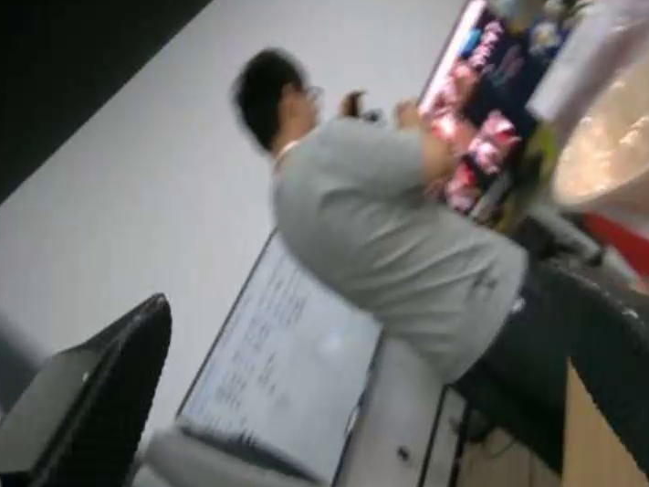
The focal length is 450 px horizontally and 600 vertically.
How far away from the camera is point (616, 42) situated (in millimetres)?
536

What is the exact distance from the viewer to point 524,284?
108.0 cm

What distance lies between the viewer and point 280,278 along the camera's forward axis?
3017 millimetres

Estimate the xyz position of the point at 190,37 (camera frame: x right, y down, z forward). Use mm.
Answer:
(-1054, -1210, 3454)

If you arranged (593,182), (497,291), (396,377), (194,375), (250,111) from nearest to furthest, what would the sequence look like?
(593,182) < (497,291) < (250,111) < (194,375) < (396,377)

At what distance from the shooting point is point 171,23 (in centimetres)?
341.4

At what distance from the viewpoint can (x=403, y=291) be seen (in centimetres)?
113.7

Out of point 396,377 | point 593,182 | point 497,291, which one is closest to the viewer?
point 593,182

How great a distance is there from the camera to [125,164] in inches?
118.58

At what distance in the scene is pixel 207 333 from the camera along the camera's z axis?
2.765 meters

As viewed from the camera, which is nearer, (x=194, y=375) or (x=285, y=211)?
(x=285, y=211)

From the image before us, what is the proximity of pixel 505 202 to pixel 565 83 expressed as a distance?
1319 mm

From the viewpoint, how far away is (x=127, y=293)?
2.736 metres

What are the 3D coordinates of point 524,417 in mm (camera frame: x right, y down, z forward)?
(510, 333, 1133)

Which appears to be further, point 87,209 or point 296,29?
point 296,29

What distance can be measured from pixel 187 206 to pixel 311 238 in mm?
2046

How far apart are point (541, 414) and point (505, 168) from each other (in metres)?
0.938

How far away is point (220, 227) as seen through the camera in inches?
118.61

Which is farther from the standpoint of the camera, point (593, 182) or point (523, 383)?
point (523, 383)

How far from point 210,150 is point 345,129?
227.7 cm

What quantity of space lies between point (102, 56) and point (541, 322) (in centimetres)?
307.9

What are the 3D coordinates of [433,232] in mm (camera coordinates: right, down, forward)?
(271, -20, 1115)

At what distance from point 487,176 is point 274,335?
1.553 meters
